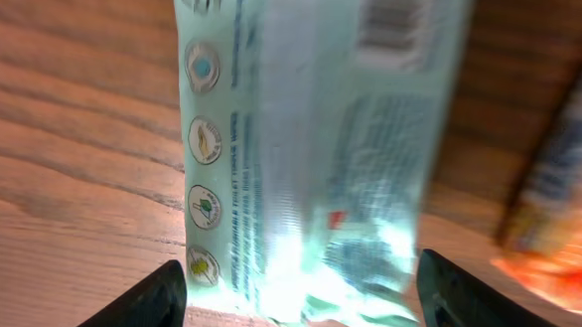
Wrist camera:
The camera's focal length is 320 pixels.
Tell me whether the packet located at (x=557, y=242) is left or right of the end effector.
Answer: Right
